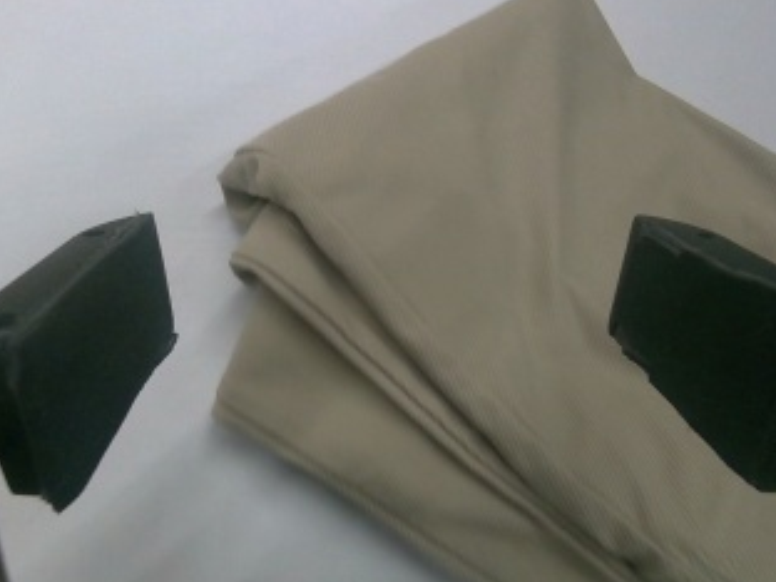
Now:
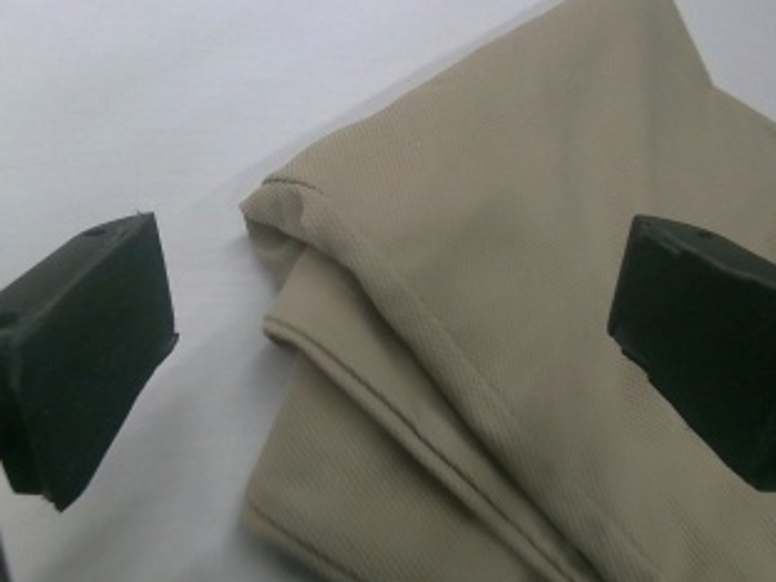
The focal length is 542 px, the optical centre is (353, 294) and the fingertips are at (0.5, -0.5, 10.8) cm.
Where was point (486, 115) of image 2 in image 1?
[420, 103]
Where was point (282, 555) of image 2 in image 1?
[247, 439]
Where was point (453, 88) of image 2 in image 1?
[395, 83]
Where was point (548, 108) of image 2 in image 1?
[474, 96]
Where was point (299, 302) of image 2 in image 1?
[262, 244]
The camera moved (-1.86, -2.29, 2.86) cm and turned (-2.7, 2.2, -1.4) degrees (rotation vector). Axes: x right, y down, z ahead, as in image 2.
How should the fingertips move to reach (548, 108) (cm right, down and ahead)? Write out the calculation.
Match in image 1: (474, 96)
Lens distortion: small
Corrected for the turn = (474, 96) rotated by (2.7, -2.2, 1.4) degrees = (459, 71)
Parallax in x = 459 - 548 = -89 px
Pixels from centre = 459 - 353 = 106 px
Depth = (focal length * move right - pixels from centre * move ahead) / parallax = (542 * (-1.86) - 106 * 2.86) / (-89) = (-1008.12 - 303.16) / (-89) = -1311.28 / (-89) = 14.7 cm
Right of the camera = (x - centre x) * depth / focal length = (548 - 353) * 14.7 / 542 = 5.3 cm
Down from the camera = (y - centre y) * depth / focal length = (108 - 294) * 14.7 / 542 = -5.0 cm
Offset = (right, down, depth) - fingertips = (5.3, -5.0, 14.7) - (0.5, -0.5, 10.8) = (4.8, -4.5, 3.9) cm
Would the fingertips close on that exact spot? no
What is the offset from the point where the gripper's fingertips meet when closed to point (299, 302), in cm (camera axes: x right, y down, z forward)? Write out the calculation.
Match in image 1: (262, 244)
Lens distortion: small
Corrected for the turn = (262, 244) rotated by (2.7, -2.2, 1.4) degrees = (241, 215)
Parallax in y = 215 - 302 = -87 px
Pixels from centre = 215 - 294 = -79 px
Depth = (focal length * move down - pixels from centre * move ahead) / parallax = (542 * (-2.29) - (-79) * 2.86) / (-87) = (-1241.18 - (-225.94)) / (-87) = -1015.24 / (-87) = 11.7 cm
Right of the camera = (x - centre x) * depth / focal length = (299 - 353) * 11.7 / 542 = -1.2 cm
Down from the camera = (y - centre y) * depth / focal length = (302 - 294) * 11.7 / 542 = 0.2 cm
Offset = (right, down, depth) - fingertips = (-1.2, 0.2, 11.7) - (0.5, -0.5, 10.8) = (-1.7, 0.7, 0.9) cm
Would the fingertips close on that exact spot? maybe
